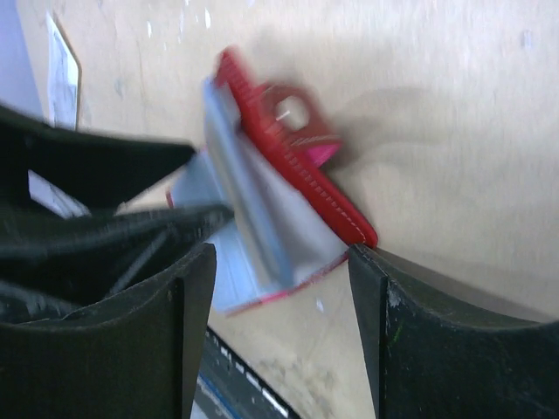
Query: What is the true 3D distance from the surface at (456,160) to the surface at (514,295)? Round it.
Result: Approximately 0.05 m.
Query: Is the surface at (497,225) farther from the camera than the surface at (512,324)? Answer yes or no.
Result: Yes
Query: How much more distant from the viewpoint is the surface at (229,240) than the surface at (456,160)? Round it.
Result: It's 0.09 m deeper.
